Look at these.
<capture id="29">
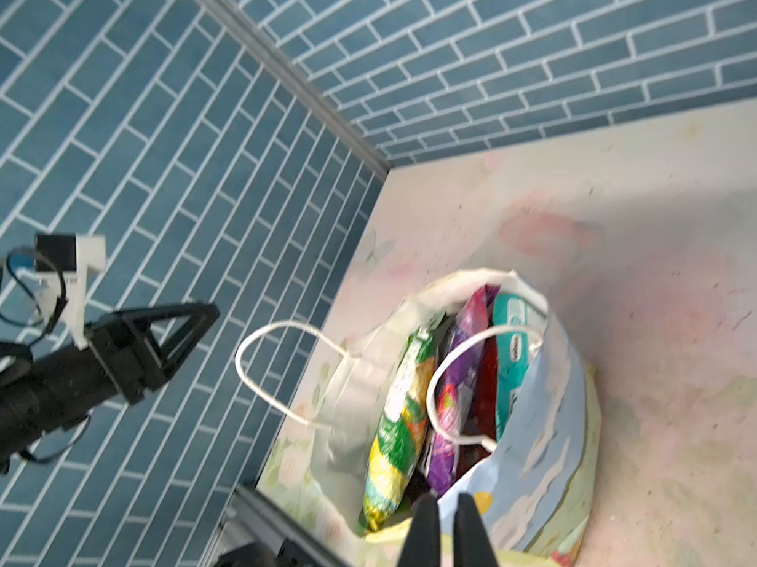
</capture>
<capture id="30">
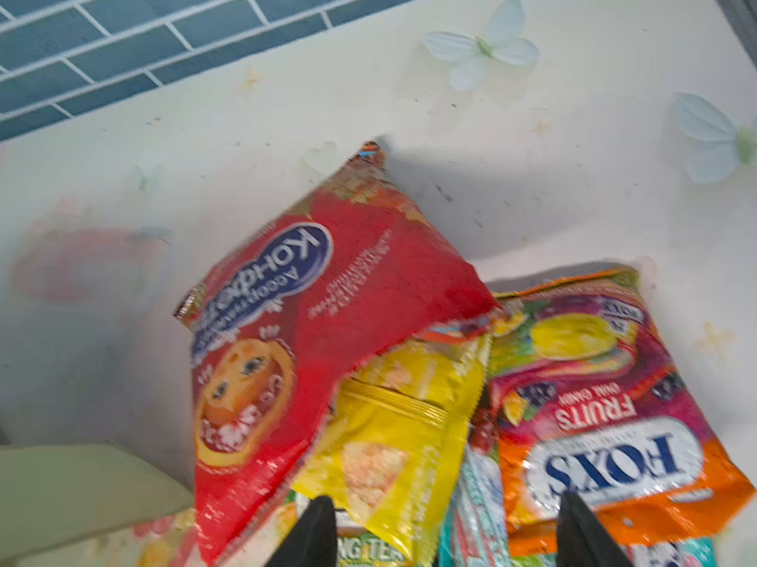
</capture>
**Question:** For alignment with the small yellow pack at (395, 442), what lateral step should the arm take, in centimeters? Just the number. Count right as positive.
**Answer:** -2.5

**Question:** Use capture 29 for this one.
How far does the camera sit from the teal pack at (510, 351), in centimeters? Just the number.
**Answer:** 33.0

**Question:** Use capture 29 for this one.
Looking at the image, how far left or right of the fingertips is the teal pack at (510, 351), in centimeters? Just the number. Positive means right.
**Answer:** +6.0

